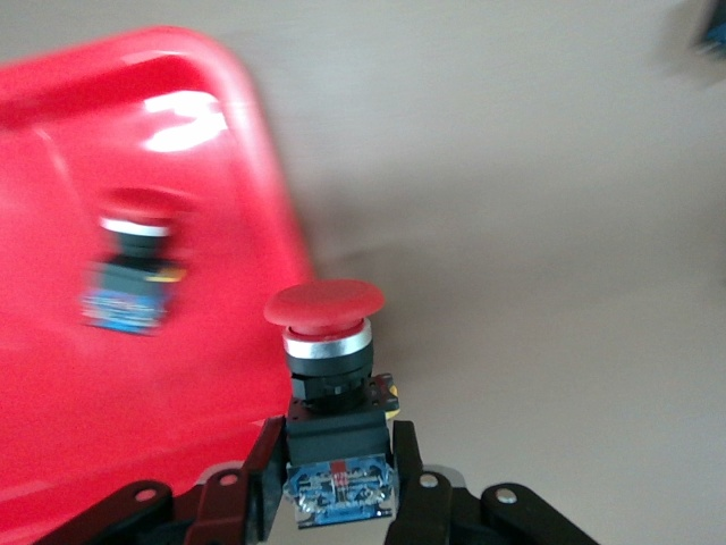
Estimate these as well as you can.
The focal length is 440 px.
### Which of the two, the red tray seen at [68, 430] or the red button seen at [329, 351], is further from the camera? Return JSON.
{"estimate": "red tray"}

### What's the distance to the spot at pixel [20, 488] from the camera position, in inches? Return JSON.
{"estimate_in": 11.7}

### Guess how far the spot at pixel [178, 61] is from the lens. I need it in inches. Return JSON.
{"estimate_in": 8.6}

### Give me the depth of the spot at pixel [59, 201]. I need it in inches. Return JSON.
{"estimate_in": 9.9}

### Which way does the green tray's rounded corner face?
The tray is red, not green, and its visible rounded corner is toward the top of the photo.

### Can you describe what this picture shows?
A gripper with black fingers holds a push button with a red mushroom-shaped cap over a pale surface, beside a shiny red tray with a similar button in it.

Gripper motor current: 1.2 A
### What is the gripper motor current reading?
The gripper motor current is 1.2 A.

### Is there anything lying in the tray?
Yes, there is an object in the tray.

